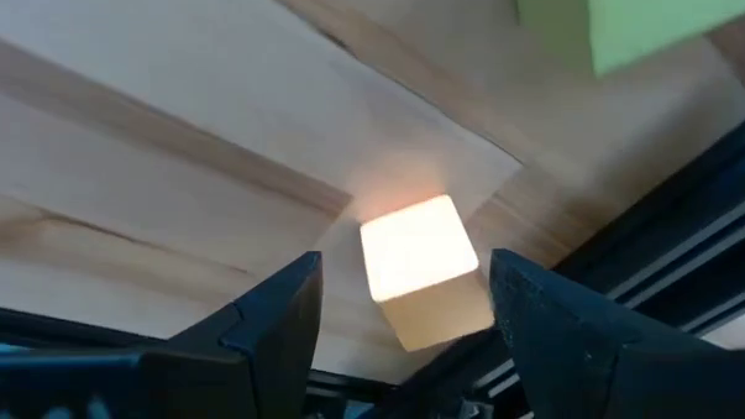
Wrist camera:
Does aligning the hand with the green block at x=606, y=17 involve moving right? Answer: Yes.
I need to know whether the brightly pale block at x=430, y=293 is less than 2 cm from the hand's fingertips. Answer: Yes.
